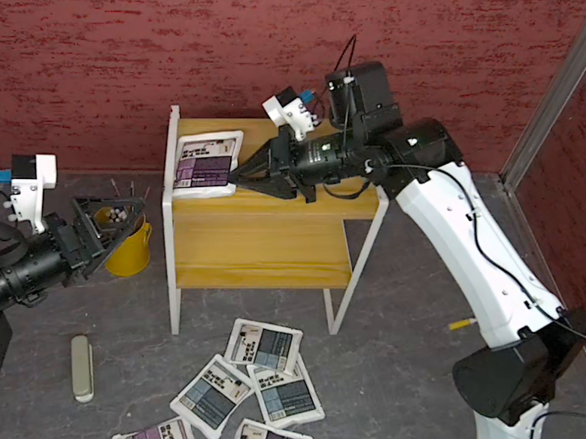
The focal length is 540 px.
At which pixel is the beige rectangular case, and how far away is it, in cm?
(83, 358), 91.2 cm
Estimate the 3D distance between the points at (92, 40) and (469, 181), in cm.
74.0
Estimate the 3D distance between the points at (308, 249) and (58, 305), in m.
0.48
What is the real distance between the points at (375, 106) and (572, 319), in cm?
28.4
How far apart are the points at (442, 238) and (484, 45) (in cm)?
64.4
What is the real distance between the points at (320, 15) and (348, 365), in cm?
61.9
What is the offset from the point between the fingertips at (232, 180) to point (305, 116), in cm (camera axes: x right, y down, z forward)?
9.5, -8.2, -1.9
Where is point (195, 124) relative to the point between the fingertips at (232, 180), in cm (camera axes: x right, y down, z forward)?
-5.7, -9.7, 11.9
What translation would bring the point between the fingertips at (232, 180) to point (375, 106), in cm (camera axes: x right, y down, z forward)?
15.6, -7.0, -13.0
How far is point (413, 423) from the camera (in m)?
0.88
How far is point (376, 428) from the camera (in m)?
0.88
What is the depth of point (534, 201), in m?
1.20
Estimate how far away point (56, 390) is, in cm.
91.3
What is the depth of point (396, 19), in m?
0.98
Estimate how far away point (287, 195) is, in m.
0.69
